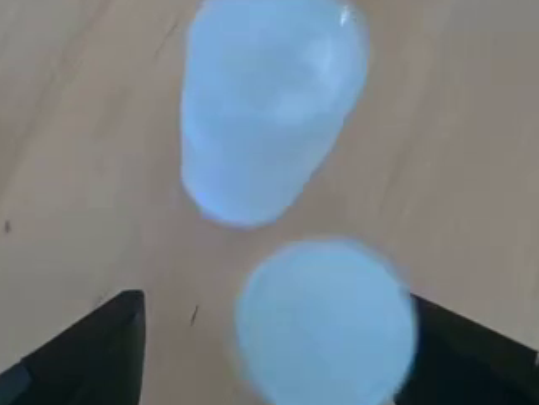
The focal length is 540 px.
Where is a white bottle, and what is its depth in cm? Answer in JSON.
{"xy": [277, 42], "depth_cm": 8.9}
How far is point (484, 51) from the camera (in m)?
0.164
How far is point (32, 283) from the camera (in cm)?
13.9
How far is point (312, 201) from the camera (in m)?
0.149
